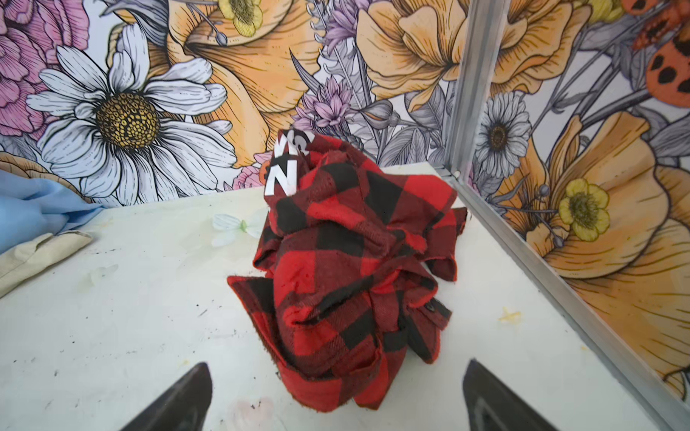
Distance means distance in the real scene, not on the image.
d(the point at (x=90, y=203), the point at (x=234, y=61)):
15 in
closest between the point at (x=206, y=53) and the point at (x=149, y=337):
The point at (x=149, y=337)
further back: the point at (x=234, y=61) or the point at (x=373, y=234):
The point at (x=234, y=61)
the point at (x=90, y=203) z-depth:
19 in
